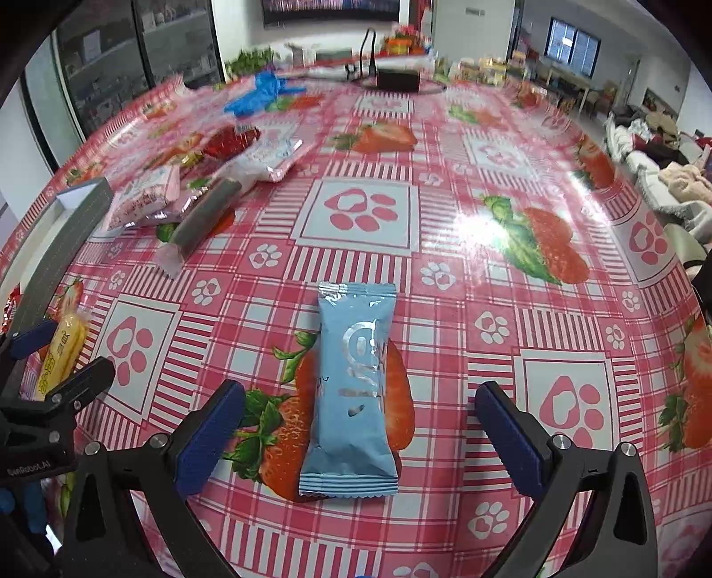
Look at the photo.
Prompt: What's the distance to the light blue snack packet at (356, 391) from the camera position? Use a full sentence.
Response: The light blue snack packet at (356, 391) has a depth from the camera of 3.9 inches.

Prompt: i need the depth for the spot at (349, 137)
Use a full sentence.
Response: The range from the camera to the spot at (349, 137) is 9.0 inches.

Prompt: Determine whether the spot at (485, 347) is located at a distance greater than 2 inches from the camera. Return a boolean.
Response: True

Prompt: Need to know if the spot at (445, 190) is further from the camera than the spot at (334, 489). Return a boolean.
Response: True

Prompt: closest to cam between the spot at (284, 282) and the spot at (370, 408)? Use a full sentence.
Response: From the camera's viewpoint, the closer of the spot at (284, 282) and the spot at (370, 408) is the spot at (370, 408).

